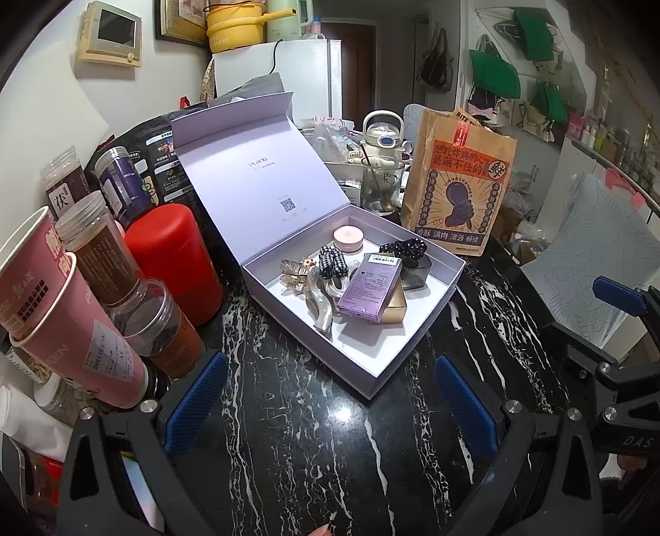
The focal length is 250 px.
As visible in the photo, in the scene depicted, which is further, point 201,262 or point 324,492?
point 201,262

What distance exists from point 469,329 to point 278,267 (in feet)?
0.96

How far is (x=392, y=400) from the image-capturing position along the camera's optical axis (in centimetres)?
25.2

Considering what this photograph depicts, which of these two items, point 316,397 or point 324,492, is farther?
point 316,397

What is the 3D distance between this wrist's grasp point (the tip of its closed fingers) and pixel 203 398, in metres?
0.07

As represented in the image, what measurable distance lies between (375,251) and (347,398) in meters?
0.25

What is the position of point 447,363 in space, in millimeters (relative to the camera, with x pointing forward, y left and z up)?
(96, -51, -36)

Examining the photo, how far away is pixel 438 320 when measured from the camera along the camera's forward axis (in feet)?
1.06

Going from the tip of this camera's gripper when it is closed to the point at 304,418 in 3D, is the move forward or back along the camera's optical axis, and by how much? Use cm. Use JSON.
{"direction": "forward", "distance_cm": 11.0}

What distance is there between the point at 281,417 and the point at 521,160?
2496 mm

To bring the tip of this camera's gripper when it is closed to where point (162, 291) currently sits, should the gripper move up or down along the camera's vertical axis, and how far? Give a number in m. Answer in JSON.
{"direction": "up", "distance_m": 0.022}

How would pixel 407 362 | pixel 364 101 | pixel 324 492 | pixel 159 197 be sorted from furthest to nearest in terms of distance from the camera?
pixel 364 101, pixel 159 197, pixel 407 362, pixel 324 492

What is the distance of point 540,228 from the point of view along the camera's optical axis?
4.073 feet

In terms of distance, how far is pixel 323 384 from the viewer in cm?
27.0

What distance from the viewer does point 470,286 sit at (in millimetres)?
368

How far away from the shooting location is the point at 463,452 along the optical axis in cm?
19.8

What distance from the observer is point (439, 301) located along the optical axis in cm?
27.6

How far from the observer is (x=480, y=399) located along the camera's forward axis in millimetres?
69

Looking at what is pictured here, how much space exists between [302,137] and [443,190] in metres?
0.26

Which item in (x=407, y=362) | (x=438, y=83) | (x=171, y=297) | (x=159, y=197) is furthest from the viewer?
(x=438, y=83)

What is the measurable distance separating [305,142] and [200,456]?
1.637 feet

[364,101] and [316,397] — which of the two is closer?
[316,397]

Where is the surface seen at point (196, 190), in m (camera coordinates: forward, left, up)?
(0.307, 0.186, 0.124)

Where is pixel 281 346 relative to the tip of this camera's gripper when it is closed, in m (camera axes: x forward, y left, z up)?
(0.175, 0.059, -0.050)

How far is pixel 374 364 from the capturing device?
28.2 cm

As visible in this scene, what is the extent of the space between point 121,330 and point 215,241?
9.45 inches

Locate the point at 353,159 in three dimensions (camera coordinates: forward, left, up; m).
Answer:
(0.536, -0.057, 0.275)
